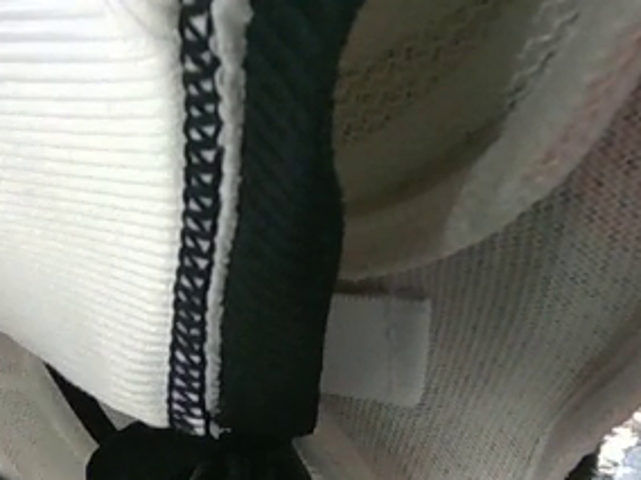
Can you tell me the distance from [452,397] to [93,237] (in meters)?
0.053

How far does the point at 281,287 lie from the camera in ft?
0.300

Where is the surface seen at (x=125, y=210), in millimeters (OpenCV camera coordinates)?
(-19, -3, 88)

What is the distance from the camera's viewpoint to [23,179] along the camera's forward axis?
92mm

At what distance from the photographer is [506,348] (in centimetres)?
10.6

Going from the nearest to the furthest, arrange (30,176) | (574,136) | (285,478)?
(574,136) → (30,176) → (285,478)

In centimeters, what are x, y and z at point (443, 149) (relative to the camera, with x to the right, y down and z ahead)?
(1.1, -0.8, 8.2)

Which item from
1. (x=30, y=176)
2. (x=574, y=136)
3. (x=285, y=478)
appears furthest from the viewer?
(x=285, y=478)

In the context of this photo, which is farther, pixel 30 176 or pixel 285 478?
pixel 285 478

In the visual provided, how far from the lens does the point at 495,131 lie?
7.6cm

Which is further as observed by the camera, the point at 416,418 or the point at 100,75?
the point at 416,418

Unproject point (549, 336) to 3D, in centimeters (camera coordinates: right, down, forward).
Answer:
(2.6, 1.1, 10.1)

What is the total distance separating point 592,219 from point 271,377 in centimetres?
3.9

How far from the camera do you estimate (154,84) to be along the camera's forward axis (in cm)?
7.7

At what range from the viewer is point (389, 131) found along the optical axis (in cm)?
8.5

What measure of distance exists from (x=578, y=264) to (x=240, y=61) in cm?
4.1

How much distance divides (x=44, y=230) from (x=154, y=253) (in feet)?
0.049

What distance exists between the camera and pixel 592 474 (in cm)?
13.8

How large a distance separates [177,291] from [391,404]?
44 millimetres

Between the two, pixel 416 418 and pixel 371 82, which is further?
pixel 416 418

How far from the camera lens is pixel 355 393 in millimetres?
124

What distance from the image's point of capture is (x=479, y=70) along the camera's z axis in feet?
0.252

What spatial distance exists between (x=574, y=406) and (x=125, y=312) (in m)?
0.054
